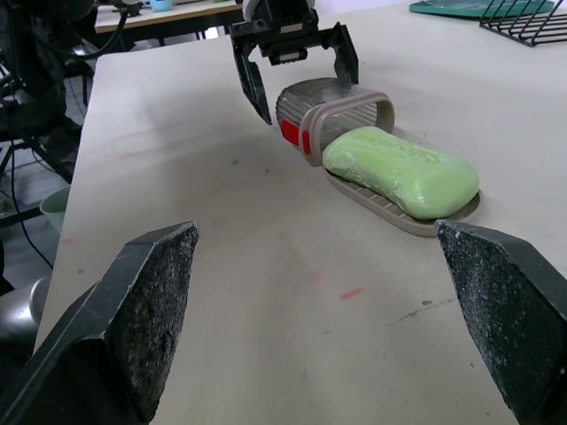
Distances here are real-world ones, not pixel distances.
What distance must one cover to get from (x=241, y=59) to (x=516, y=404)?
0.944 ft

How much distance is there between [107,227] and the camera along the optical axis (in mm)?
223

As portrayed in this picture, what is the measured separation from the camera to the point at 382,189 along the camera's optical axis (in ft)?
0.656

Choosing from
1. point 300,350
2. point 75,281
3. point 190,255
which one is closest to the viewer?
point 190,255

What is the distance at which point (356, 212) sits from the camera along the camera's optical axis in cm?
21.0

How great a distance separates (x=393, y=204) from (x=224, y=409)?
137 millimetres

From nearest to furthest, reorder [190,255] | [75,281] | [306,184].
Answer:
[190,255], [75,281], [306,184]

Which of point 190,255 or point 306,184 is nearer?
point 190,255

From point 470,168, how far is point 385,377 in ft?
0.412

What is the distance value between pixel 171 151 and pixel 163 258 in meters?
0.248

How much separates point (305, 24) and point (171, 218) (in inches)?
7.62

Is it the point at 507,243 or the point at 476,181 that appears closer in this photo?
the point at 507,243

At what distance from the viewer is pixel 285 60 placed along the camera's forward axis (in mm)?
317

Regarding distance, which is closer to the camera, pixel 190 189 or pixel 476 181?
pixel 476 181

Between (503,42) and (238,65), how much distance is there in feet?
1.286

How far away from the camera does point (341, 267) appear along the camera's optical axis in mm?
170

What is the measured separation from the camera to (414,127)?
0.304 meters

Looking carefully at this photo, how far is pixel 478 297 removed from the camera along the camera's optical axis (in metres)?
0.081

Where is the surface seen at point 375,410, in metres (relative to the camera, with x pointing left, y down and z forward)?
(-0.030, 0.065, 0.112)

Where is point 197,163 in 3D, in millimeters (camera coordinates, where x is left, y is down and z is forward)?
(71, -41, 282)

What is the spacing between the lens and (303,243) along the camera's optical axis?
0.189 metres

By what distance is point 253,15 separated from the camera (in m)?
0.285

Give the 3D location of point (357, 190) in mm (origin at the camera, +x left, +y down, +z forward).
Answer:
(-46, -14, 217)
